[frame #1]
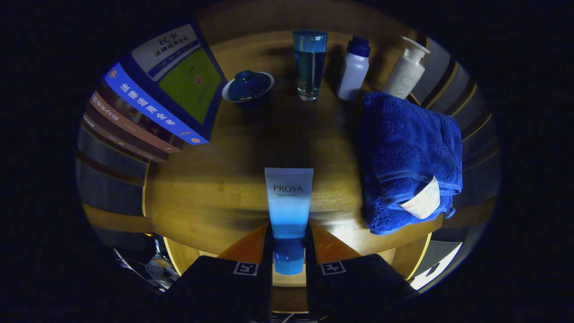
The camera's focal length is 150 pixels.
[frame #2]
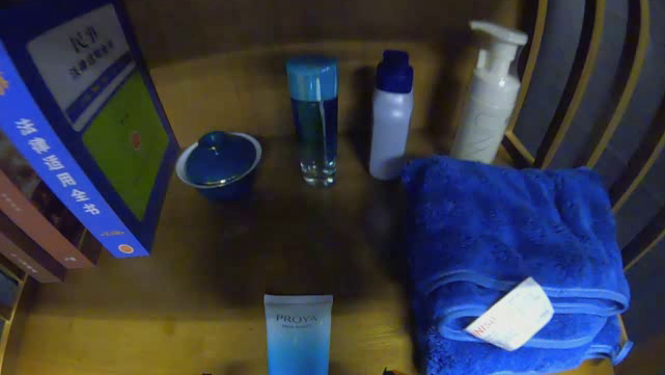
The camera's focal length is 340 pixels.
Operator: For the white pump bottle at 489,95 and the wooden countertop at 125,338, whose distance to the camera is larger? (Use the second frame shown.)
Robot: The white pump bottle
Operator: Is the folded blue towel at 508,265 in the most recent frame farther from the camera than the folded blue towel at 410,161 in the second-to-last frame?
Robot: Yep
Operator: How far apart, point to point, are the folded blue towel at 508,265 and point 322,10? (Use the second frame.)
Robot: 26.9 cm
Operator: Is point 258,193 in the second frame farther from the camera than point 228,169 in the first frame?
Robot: Yep
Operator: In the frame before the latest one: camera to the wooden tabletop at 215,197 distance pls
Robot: 18.0 cm
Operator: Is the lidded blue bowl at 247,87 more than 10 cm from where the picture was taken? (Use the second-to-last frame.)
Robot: Yep
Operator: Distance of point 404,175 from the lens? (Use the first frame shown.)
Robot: 9.1 cm
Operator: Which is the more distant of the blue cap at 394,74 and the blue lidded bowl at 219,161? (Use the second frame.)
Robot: The blue lidded bowl
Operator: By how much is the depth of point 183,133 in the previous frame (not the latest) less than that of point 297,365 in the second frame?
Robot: 3.3 cm
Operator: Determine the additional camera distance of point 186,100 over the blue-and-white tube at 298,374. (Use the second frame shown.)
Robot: 12.4 cm
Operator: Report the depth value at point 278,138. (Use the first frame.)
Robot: 19.8 cm
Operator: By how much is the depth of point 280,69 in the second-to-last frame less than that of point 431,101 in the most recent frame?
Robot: 11.1 cm
